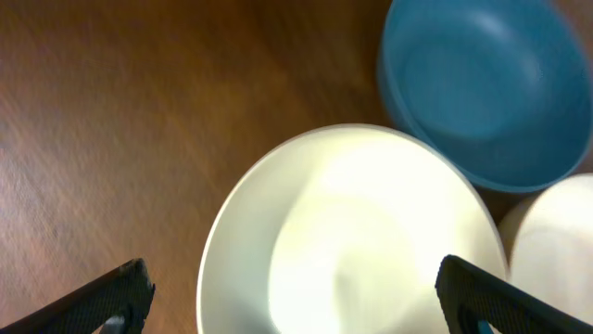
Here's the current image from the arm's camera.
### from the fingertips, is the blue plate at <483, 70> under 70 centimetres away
yes

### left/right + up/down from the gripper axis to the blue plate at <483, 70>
right 190 millimetres, up 27 millimetres

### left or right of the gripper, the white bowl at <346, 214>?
right

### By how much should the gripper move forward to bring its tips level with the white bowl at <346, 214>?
125 millimetres

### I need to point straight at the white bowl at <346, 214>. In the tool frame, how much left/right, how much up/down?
right 39 millimetres, down 65 millimetres

